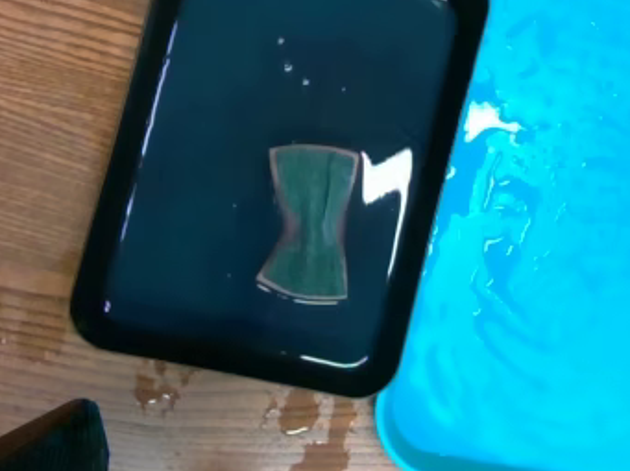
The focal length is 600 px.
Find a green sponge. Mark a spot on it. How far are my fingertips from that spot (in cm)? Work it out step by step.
Where the fingertips would meet: pixel (391, 433), depth: about 9.5 cm
Green sponge: pixel (315, 170), depth: about 35.9 cm
Forward = object depth - fingertip depth = 35.9 - 9.5 = 26.4 cm
Right of the fingertips: about -4.8 cm
Down from the fingertips: about -6.4 cm
Distance = sqrt(forward^2 + right^2 + down^2) = sqrt(26.4^2 + (-4.8)^2 + (-6.4)^2) = 27.6 cm
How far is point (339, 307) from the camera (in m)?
0.384
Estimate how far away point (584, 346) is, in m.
0.424
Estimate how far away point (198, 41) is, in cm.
36.1
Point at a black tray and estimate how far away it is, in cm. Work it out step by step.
Pixel: (254, 253)
Opposite edges: (125, 104), (439, 187)
Size in pixels = sqrt((439 - 125)^2 + (187 - 104)^2) = 325 px
True size: about 19.4 cm
Distance = focal length * true size / size in pixels = 600 * 19.4 / 325 = 35.8 cm
